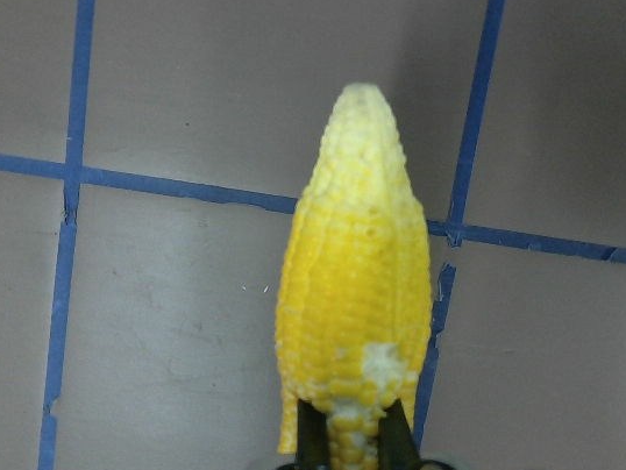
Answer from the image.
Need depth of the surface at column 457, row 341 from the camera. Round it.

About 35 cm.

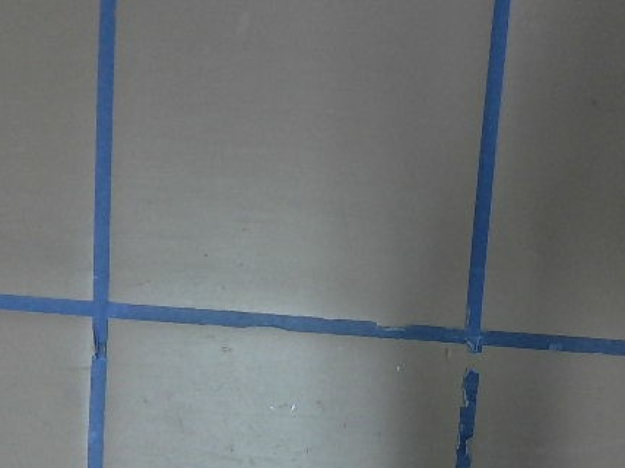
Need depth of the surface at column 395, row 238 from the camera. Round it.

About 43 cm.

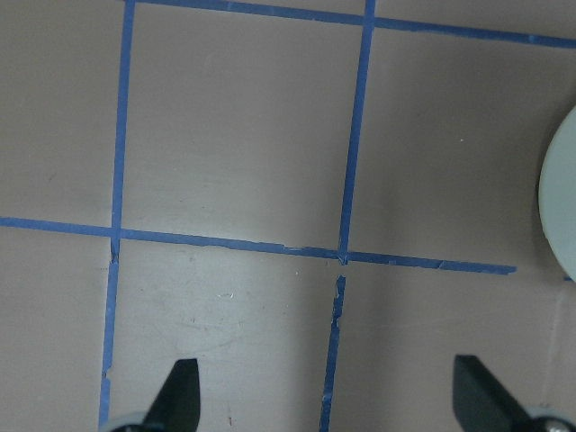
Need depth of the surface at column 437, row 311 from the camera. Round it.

About 45 cm.

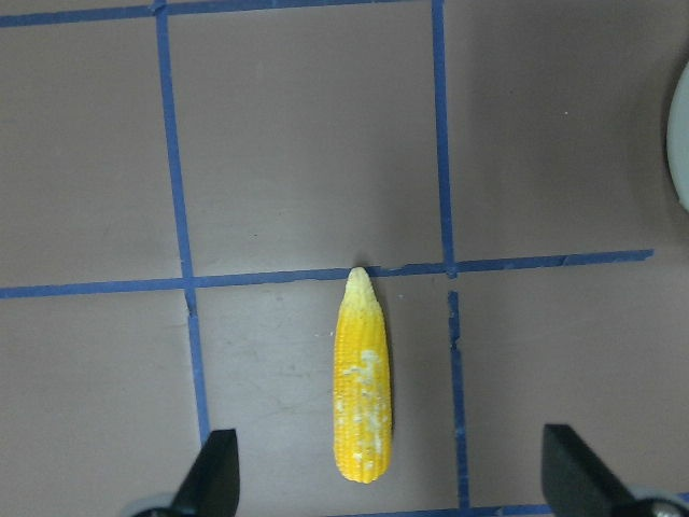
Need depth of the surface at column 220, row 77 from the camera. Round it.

About 44 cm.

